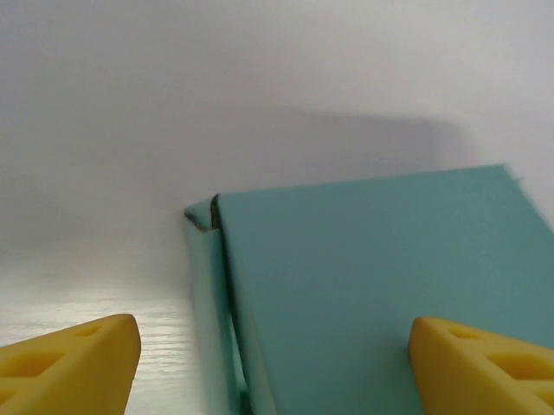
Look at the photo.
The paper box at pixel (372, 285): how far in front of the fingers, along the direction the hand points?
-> 0.017 m
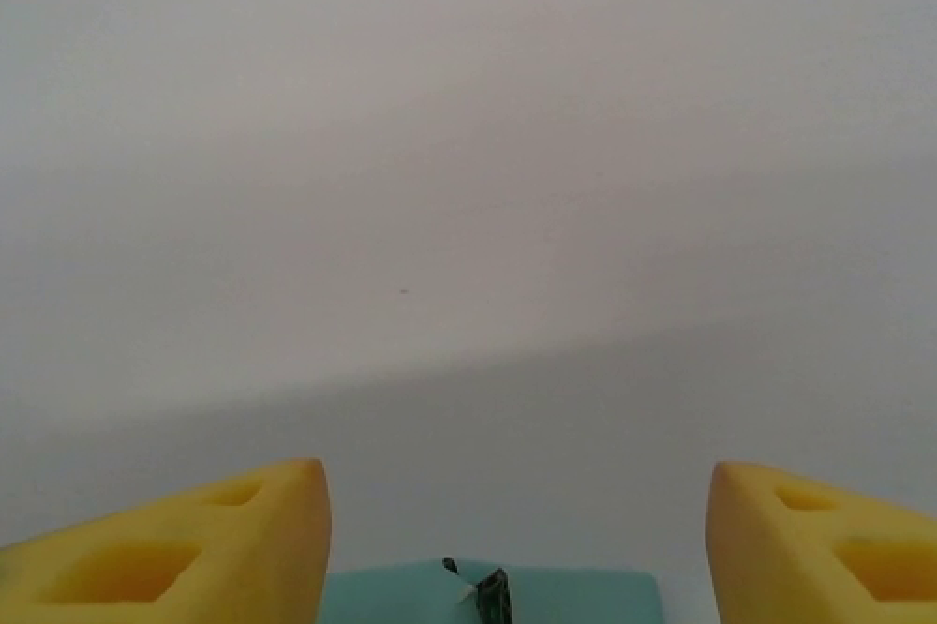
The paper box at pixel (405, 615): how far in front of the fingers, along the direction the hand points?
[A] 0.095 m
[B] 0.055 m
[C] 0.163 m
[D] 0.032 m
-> B
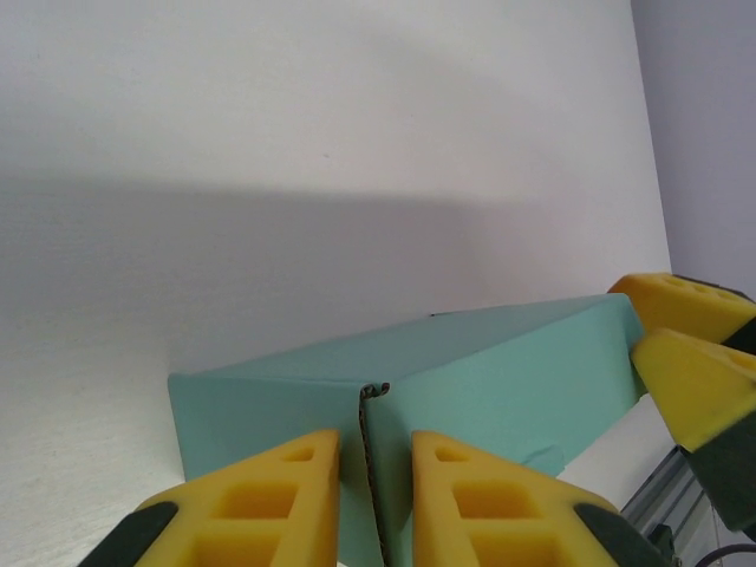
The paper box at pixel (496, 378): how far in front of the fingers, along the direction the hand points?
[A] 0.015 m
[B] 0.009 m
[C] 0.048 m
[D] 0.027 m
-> D
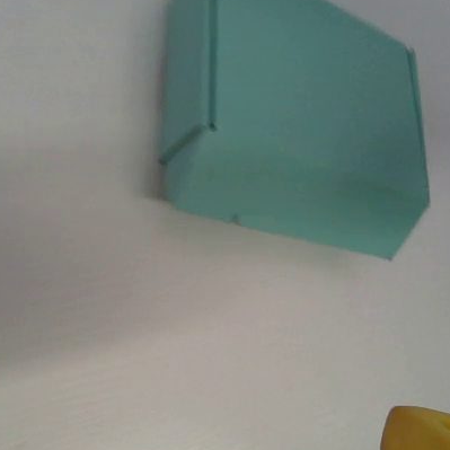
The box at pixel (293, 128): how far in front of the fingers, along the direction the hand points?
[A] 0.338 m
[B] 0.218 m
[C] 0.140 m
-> C
